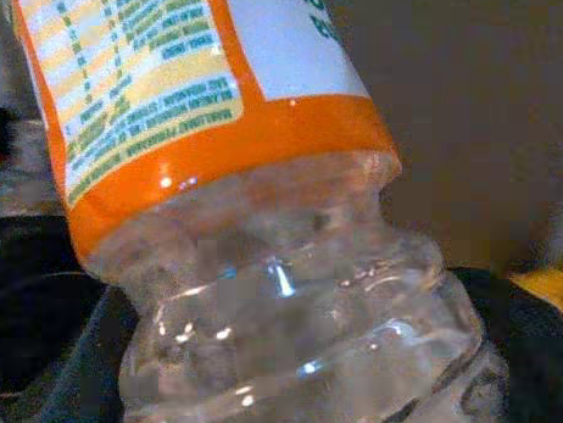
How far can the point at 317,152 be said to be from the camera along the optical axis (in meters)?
0.062

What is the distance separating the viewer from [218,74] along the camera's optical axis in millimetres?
63

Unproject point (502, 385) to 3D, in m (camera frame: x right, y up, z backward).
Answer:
(0.031, -0.024, -0.068)

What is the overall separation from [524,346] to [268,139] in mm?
45

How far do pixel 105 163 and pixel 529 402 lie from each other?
64 mm

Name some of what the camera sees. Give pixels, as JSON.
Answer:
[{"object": "bottle", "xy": [251, 202]}]

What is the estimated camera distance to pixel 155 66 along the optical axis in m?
0.065

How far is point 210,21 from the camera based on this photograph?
64 mm

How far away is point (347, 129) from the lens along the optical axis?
65 mm

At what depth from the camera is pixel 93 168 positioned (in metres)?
0.065

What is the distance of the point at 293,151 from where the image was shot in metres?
0.061

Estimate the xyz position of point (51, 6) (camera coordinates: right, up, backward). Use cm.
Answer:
(-3.4, 3.0, -7.4)

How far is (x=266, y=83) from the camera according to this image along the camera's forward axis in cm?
6.3

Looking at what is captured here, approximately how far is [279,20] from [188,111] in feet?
0.060

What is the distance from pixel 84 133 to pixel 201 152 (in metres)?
0.020
